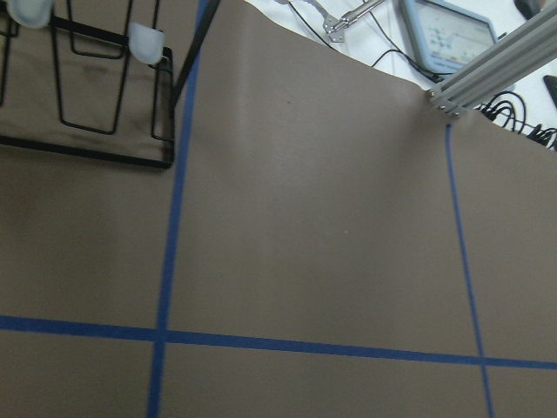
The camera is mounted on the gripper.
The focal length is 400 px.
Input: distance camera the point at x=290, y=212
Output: 0.449 meters
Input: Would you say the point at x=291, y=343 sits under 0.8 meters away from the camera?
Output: Yes
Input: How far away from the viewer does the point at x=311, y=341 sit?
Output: 0.412 meters
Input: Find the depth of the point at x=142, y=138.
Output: 0.390 meters
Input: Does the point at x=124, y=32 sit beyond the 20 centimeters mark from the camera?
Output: Yes
